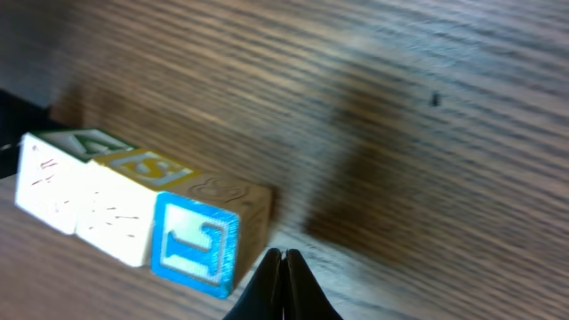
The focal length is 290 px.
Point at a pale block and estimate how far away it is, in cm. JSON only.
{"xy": [56, 152], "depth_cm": 10.1}
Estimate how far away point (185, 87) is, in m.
0.12
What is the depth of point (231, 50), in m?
0.11
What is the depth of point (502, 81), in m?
0.09
